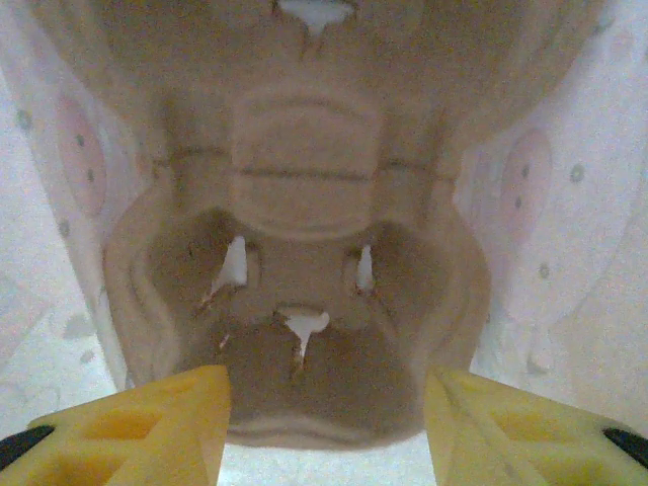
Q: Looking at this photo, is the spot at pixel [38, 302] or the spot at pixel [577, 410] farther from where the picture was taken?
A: The spot at pixel [38, 302].
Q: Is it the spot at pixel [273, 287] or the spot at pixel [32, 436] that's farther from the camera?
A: The spot at pixel [273, 287].
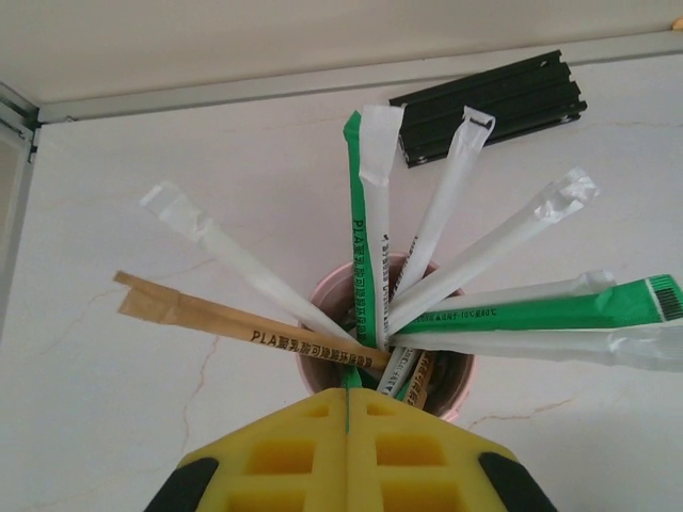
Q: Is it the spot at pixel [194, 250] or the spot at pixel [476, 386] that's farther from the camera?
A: The spot at pixel [194, 250].
